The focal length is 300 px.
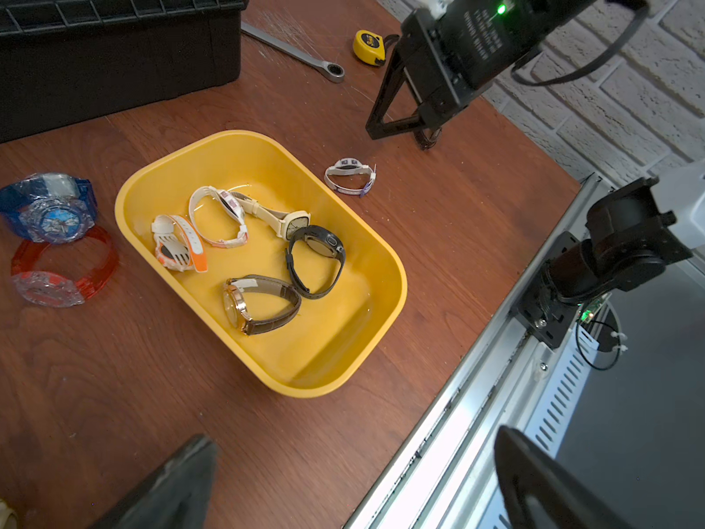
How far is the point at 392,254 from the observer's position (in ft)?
0.951

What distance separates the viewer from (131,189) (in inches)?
9.83

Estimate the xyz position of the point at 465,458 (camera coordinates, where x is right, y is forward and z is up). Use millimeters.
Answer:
(112, 287, -180)

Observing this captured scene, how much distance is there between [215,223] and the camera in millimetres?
322

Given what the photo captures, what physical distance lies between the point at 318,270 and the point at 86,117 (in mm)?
297

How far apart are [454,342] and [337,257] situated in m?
0.163

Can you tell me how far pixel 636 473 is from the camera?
323mm

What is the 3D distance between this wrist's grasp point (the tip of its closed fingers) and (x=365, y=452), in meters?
0.207

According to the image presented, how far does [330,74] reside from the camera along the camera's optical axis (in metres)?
0.478

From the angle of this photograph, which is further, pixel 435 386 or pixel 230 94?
pixel 230 94

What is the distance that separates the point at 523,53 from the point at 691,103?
1.564 feet

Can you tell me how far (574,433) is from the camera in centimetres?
32.7

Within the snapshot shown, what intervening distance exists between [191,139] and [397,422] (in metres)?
0.381

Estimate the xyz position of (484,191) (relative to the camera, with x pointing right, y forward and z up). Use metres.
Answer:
(0.213, 0.469, 0.109)

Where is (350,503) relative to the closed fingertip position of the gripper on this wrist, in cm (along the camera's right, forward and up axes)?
(-0.4, 15.6, -13.9)

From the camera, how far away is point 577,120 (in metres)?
0.559

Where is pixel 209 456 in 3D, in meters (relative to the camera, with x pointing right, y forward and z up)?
(-0.040, 0.084, -0.051)

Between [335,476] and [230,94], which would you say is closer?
[335,476]

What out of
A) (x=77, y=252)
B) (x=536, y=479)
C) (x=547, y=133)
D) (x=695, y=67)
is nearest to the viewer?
(x=536, y=479)

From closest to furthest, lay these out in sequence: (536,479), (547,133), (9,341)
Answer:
1. (536,479)
2. (9,341)
3. (547,133)

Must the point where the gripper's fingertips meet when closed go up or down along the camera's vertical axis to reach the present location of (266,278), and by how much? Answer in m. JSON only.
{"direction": "up", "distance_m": 0.038}

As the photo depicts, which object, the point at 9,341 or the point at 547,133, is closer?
the point at 9,341

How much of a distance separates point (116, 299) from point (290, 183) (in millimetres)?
191

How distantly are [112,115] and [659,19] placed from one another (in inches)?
29.91

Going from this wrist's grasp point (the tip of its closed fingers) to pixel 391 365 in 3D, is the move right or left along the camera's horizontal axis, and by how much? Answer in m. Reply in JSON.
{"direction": "right", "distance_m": 0.038}

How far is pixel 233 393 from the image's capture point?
26.2cm

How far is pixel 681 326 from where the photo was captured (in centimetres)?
44.2
